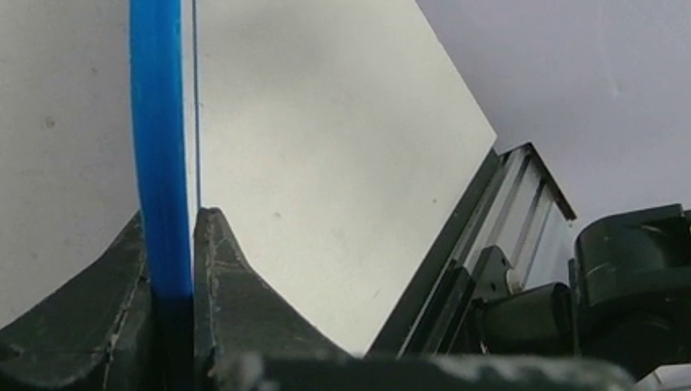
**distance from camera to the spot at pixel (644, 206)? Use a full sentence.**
The camera sees the spot at pixel (644, 206) at a depth of 75.9 centimetres.

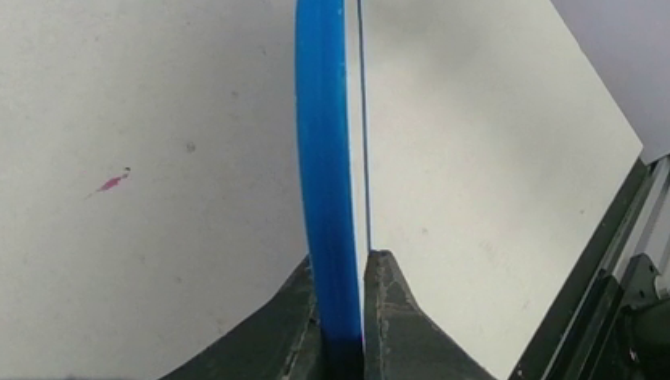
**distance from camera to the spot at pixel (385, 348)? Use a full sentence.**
The camera sees the spot at pixel (385, 348) at a depth of 9.0 centimetres.

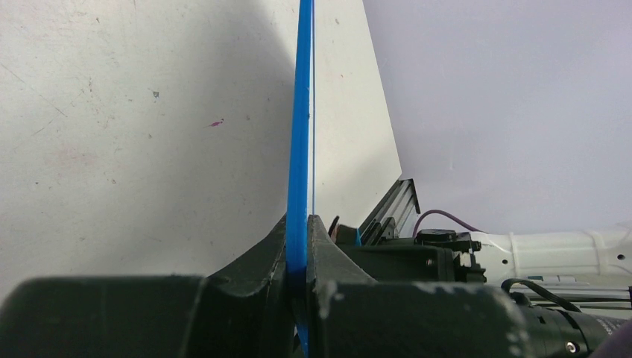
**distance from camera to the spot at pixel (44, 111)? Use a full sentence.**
The camera sees the spot at pixel (44, 111) at a depth of 16.5 centimetres.

